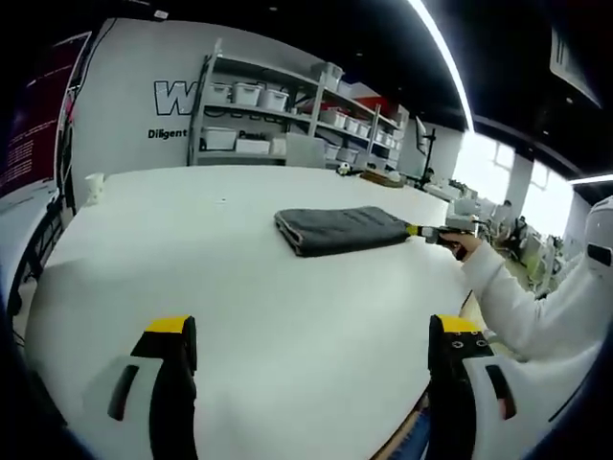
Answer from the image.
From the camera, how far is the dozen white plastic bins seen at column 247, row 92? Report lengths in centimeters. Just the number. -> 174.7
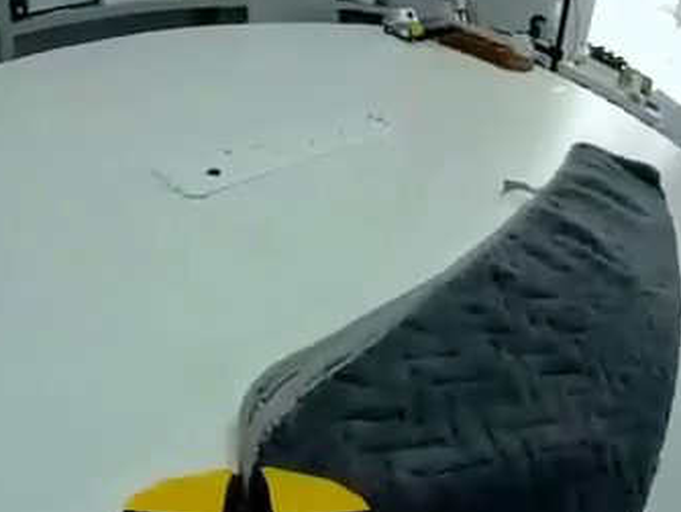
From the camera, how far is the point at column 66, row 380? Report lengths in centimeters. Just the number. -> 14.8
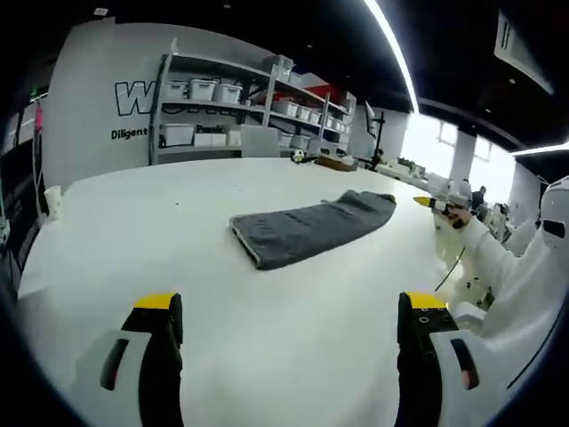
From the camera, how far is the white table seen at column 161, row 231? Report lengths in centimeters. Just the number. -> 32.0
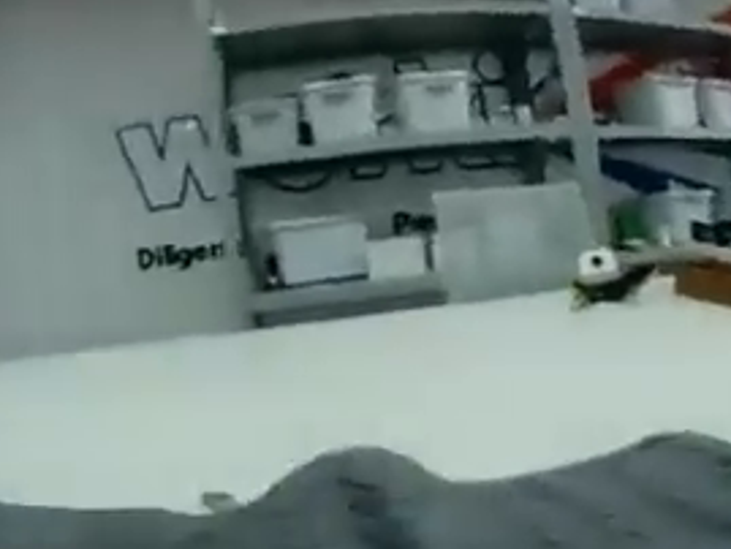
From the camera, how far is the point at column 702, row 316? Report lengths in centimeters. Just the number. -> 79.0
